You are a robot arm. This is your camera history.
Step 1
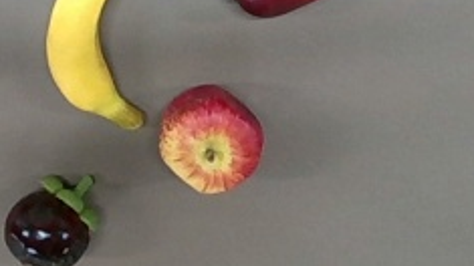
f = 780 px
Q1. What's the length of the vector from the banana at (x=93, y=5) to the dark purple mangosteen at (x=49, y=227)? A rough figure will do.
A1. 0.16m

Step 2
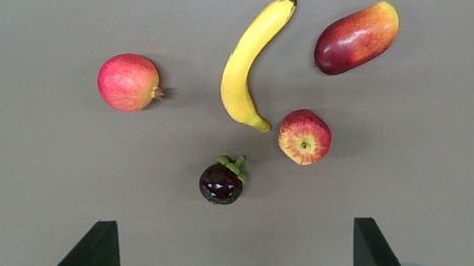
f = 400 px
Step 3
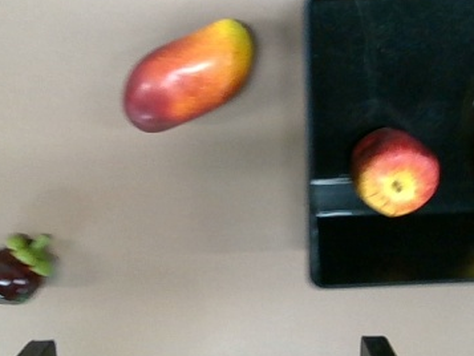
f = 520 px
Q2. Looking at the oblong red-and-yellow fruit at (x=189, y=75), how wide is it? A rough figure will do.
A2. 0.06m

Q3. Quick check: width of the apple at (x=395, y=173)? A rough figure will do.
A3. 0.08m

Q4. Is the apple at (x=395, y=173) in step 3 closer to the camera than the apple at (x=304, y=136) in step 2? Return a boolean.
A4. true

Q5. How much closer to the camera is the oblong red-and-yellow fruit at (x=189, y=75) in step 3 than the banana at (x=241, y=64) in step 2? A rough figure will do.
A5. 0.12m

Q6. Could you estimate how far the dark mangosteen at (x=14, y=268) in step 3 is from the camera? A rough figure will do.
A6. 0.49m

